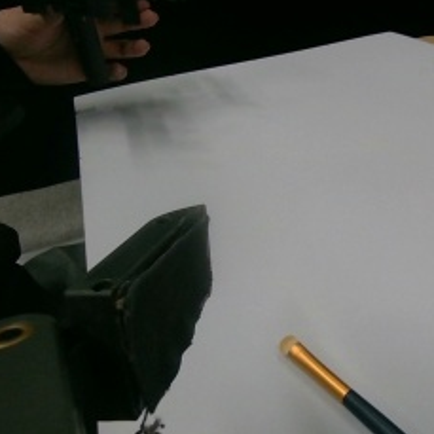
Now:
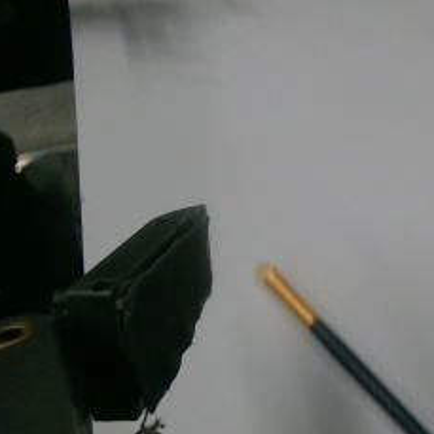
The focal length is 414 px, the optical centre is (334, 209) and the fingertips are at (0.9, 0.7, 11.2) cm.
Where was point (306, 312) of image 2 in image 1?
[340, 386]
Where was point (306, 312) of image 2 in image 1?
[340, 386]
